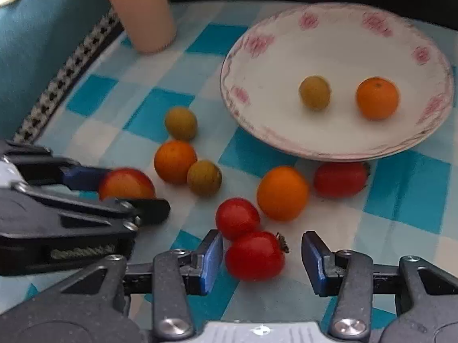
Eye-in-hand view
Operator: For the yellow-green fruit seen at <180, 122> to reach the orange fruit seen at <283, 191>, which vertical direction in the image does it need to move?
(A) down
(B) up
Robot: A
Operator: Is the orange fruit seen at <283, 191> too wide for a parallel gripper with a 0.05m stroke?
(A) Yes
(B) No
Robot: B
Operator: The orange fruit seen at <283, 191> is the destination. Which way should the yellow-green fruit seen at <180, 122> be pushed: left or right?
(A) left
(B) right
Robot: B
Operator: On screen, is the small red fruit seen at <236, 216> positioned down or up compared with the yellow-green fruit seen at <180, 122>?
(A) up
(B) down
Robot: B
